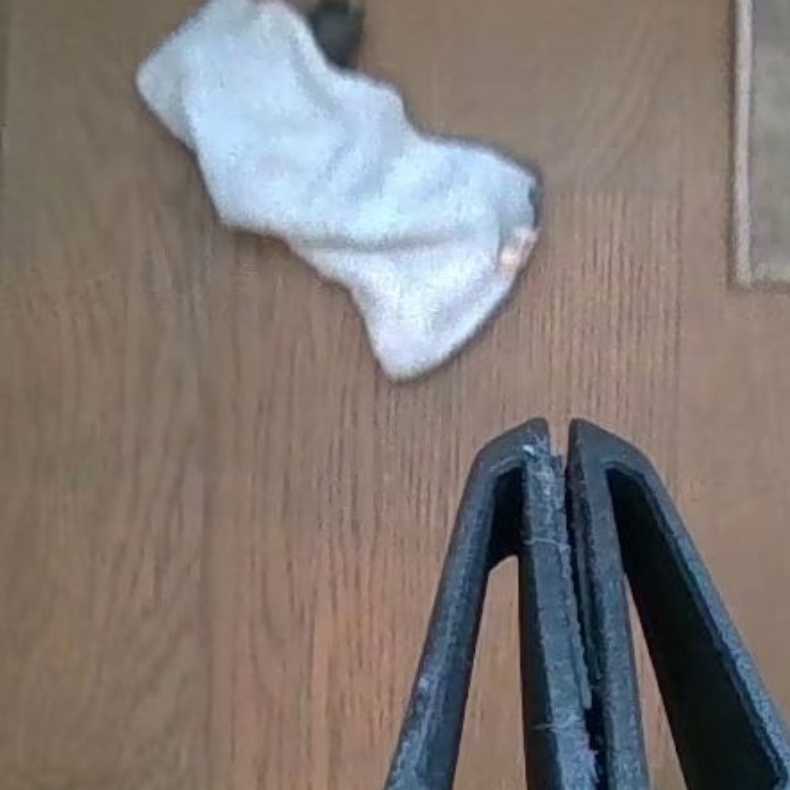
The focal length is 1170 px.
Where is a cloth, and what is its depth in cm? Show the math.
Pixel: (397, 208)
Endpoints: (190, 20), (496, 306)
Apparent span = √((496 − 190)² + (306 − 20)²) = 419 px
True span ≈ 22.2 cm
Depth = focal length × true span / apparent span = 1170 × 22.2 / 419 = 62.0 cm
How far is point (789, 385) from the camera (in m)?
0.636
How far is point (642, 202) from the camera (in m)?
0.635
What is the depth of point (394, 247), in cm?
61.1
